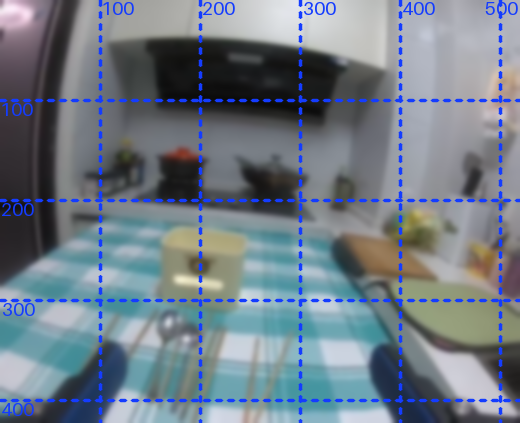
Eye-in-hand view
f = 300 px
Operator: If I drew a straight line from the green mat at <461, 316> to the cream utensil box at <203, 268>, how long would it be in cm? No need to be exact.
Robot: 53cm
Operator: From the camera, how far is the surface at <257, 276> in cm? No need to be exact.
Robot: 72cm
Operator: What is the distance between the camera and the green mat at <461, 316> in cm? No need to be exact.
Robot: 48cm
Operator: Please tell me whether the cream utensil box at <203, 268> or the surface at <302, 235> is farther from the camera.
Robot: the surface at <302, 235>
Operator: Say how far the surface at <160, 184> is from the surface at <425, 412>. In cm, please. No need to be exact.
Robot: 130cm
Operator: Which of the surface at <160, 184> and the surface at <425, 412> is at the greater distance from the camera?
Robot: the surface at <160, 184>
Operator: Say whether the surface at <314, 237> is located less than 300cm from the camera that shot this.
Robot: yes
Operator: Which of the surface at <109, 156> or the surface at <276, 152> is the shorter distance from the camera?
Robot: the surface at <109, 156>
